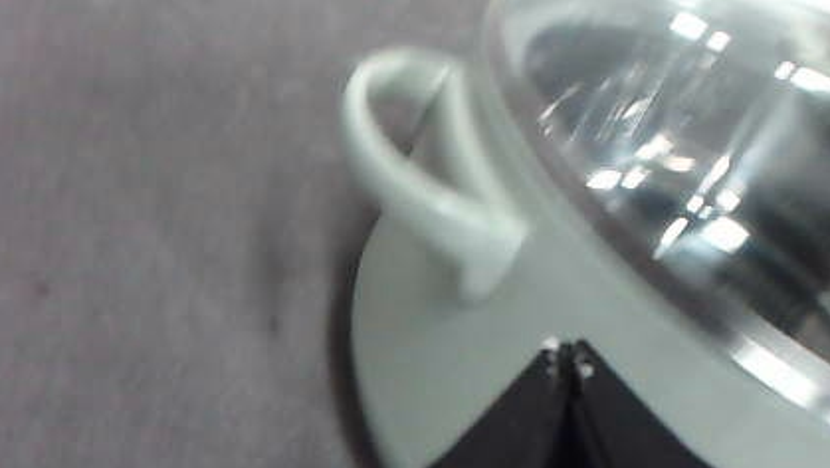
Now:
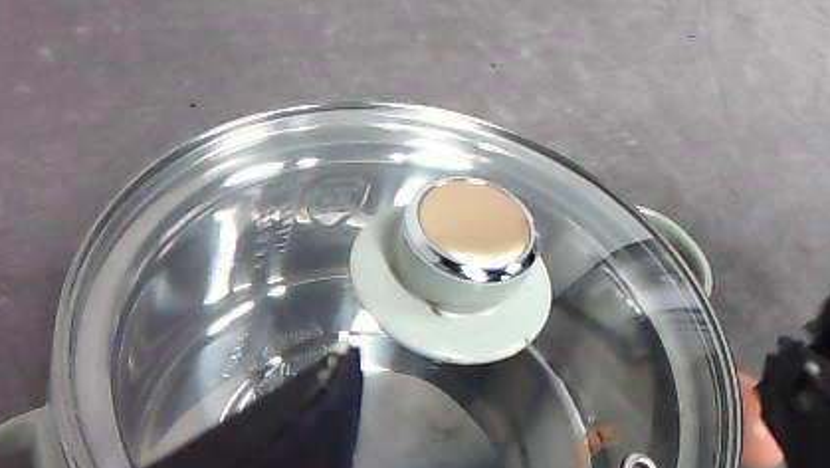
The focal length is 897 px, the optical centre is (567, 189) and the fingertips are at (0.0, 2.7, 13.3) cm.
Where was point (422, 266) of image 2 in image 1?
out of view
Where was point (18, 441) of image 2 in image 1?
[427, 84]
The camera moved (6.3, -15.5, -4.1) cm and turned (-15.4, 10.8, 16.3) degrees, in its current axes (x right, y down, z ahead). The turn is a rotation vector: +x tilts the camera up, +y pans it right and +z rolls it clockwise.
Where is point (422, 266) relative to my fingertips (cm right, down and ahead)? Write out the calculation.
In image 1: out of view, so can't triangulate
Depth ≈ 28.1 cm
Right of the camera = (x − centre x) × depth ÷ focal length = (422 − 567) × 28.1 ÷ 897 = -4.5 cm
Down from the camera = (y − centre y) × depth ÷ focal length = (266 − 189) × 28.1 ÷ 897 = 2.4 cm
Offset = (right, down, depth) − fingertips = (-4.5, 2.4, 28.1) − (0.0, 2.7, 13.3) = (-4.5, -0.3, 14.8) cm
Is that point where the fingertips would close? no
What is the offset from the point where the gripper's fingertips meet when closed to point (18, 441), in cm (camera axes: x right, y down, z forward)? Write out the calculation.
In image 1: (427, 84)
Lens distortion: small
Corrected for the turn = (427, 84) rotated by (15.4, -10.8, -16.3) degrees = (167, -108)
Disparity in y = -108 − 441 = -549 px
Pixels from centre = -108 − 189 = -297 px
Depth = (focal length × move down − pixels from centre × move ahead) ÷ disparity = (897 × (-15.5) − (-297) × (-4.1)) ÷ (-549) = (-13903.5 − 1217.7) ÷ (-549) = -15121.2 ÷ (-549) = 27.5 cm
Right of the camera = (x − centre x) × depth ÷ focal length = (18 − 567) × 27.5 ÷ 897 = -16.8 cm
Down from the camera = (y − centre y) × depth ÷ focal length = (441 − 189) × 27.5 ÷ 897 = 7.7 cm
Offset = (right, down, depth) − fingertips = (-16.8, 7.7, 27.5) − (0.0, 2.7, 13.3) = (-16.8, 5.0, 14.2) cm
Is that point where the fingertips would close? no
